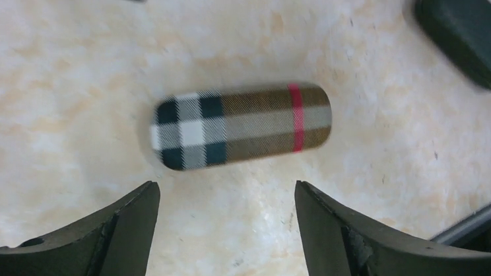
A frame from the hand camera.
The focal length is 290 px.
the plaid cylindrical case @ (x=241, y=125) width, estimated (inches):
2.3
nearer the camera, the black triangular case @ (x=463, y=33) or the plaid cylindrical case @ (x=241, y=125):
plaid cylindrical case
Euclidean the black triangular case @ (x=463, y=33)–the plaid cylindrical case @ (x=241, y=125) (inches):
11.1
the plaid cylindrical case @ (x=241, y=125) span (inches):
6.2
